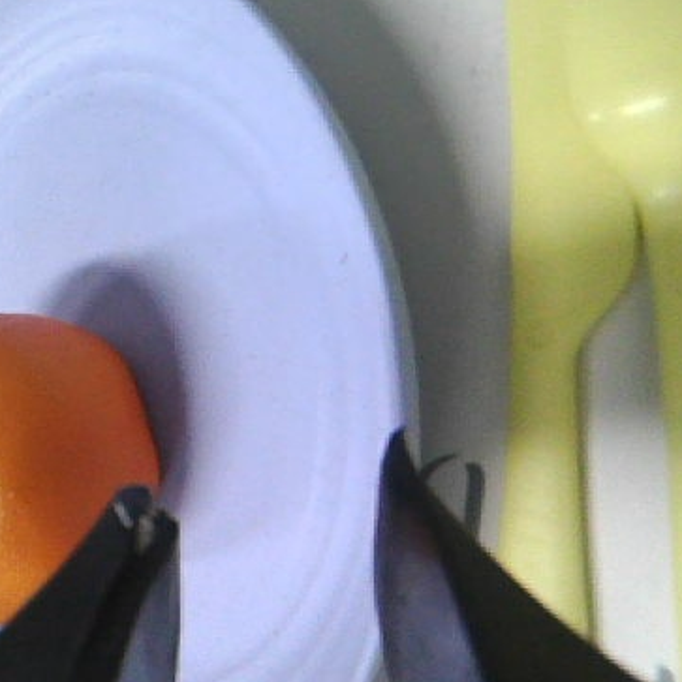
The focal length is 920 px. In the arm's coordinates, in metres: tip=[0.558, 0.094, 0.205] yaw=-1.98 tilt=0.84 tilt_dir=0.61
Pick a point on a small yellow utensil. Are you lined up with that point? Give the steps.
Small yellow utensil: at (572, 209)
Where the gripper would land if lowered vertically: (538, 482)
Gap right in the picture: about 0.010 m
Gap up in the picture: about 0.047 m
Picture right, in the arm's axes = (cos(yaw), sin(yaw)) = (cos(-1.98), sin(-1.98)) = (-0.398, -0.917)
Picture up, in the arm's axes = (-sin(yaw), cos(yaw)) = (0.917, -0.398)
Move = gap right * picture right + gap up * picture up = 0.010 * (-0.398, -0.917) + 0.047 * (0.917, -0.398) = (0.039, -0.028) m
New position = tip + move = (0.558, 0.094) + (0.039, -0.028) = (0.597, 0.066) m
Distance to move = sqrt(0.039^2 + (-0.028)^2) = 0.048 m
Lined up (within 0.02 m)? 0.048 >= 0.02, so no
